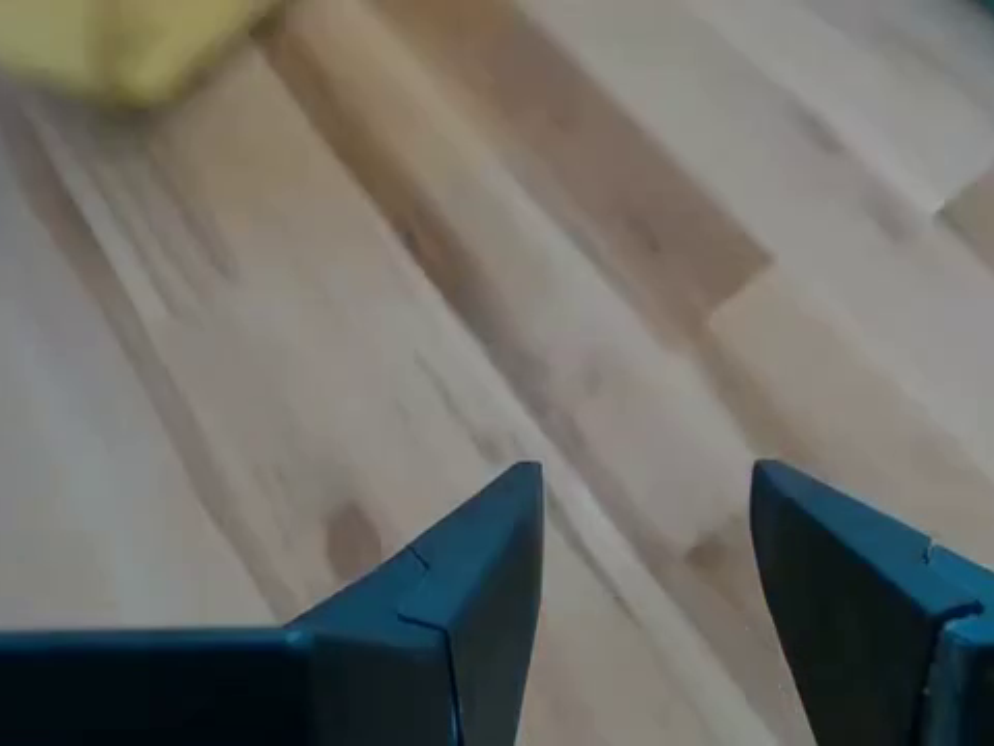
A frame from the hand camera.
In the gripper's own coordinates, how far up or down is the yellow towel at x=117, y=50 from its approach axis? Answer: up 7.8 cm
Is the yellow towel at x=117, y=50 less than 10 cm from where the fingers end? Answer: no
